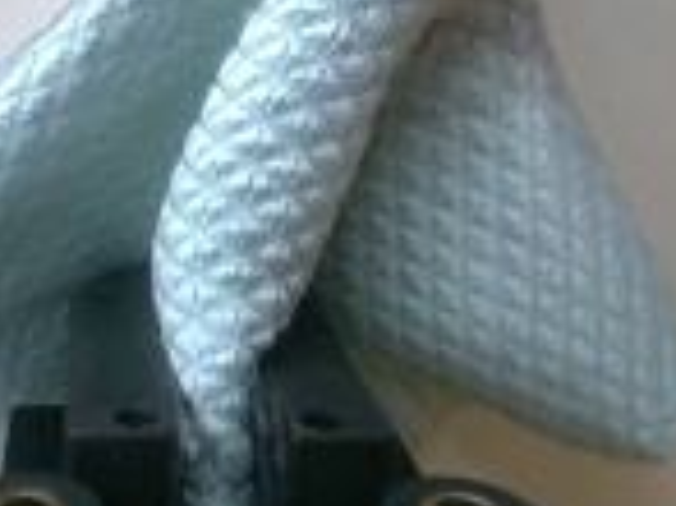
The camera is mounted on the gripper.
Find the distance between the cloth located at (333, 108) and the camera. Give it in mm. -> The depth is 85 millimetres.
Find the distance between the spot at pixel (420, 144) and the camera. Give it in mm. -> The depth is 99 millimetres.
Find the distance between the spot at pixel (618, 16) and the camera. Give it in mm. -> The depth is 118 millimetres.
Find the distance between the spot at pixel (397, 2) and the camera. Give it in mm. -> The depth is 86 millimetres.
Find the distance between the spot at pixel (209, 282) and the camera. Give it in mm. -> The depth is 87 millimetres.
